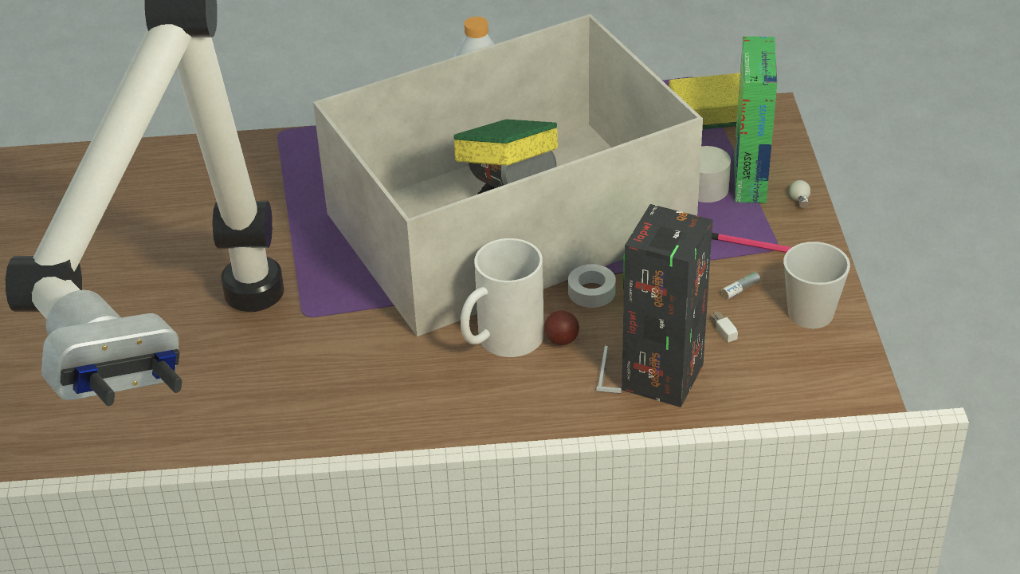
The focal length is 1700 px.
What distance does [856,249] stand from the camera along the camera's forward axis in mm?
3025

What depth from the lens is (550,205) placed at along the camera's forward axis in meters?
1.935

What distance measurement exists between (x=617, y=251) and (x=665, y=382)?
243mm

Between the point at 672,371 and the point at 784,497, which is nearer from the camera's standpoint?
the point at 784,497

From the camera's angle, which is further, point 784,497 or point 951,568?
point 951,568

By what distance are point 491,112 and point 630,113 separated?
0.177 m

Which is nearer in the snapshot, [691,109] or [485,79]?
[691,109]

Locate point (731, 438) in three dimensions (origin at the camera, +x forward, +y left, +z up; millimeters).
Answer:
(1656, -215, -148)

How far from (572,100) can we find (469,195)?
19.6cm

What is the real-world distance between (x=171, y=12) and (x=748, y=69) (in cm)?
72.5

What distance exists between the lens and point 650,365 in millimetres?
1839

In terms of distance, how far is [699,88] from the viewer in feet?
7.376

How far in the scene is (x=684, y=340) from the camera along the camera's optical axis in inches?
70.68

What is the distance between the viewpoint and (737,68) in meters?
3.460

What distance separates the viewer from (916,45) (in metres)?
3.505

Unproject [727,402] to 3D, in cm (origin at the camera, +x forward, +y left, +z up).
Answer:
(186.5, -23.9, -12.7)

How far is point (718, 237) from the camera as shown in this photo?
206.5 centimetres

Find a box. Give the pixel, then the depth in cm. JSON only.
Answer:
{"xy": [755, 119], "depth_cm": 203.8}
